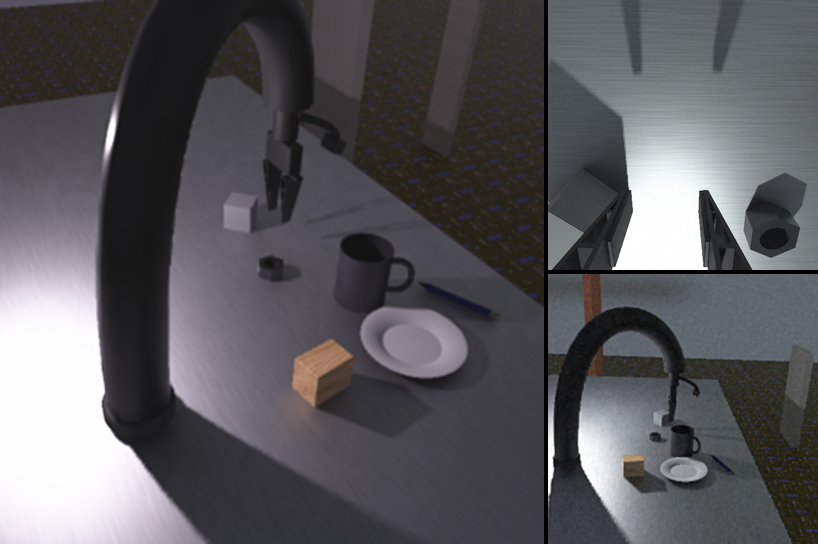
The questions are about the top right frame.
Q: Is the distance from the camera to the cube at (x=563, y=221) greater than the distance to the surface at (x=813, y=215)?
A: no
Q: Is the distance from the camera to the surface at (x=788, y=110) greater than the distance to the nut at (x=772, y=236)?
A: no
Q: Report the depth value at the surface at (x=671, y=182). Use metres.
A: 0.180 m
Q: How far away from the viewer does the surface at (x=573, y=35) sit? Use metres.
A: 0.136 m
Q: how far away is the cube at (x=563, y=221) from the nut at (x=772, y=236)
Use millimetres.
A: 168 mm
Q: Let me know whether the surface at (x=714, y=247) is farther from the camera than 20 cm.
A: no
